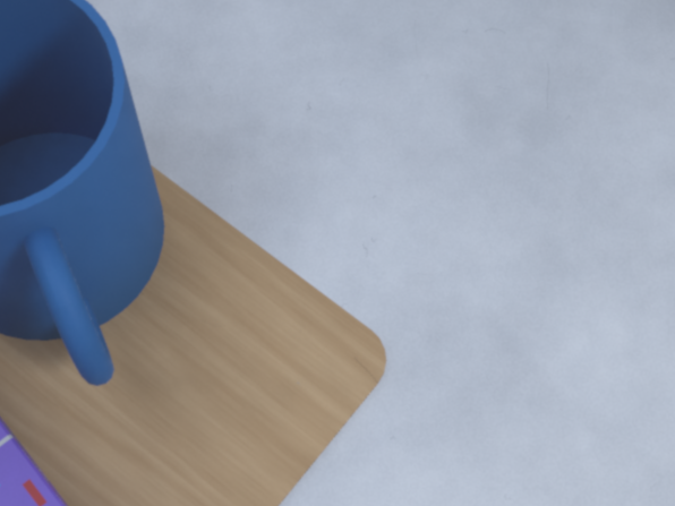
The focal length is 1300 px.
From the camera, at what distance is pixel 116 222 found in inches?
15.89

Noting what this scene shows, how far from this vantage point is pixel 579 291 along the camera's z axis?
18.25 inches

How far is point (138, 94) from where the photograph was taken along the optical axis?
0.492 meters

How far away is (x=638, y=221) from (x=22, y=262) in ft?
0.727

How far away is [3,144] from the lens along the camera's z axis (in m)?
0.477

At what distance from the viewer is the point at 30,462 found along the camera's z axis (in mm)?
395

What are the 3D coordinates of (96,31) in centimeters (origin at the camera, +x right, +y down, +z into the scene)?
(-7.1, -6.6, 38.5)

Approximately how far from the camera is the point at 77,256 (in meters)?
0.399

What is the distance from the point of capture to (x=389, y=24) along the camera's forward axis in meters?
0.505

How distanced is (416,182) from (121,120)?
0.140 metres

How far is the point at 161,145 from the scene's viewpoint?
0.484 metres

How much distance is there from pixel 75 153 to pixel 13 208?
0.395 ft

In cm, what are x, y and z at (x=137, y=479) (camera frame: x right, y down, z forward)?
(-6.7, 7.6, 43.4)

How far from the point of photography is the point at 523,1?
51.0 centimetres

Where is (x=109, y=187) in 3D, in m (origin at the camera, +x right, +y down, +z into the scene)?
(-0.067, -0.019, 0.384)

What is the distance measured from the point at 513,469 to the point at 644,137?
0.453 ft
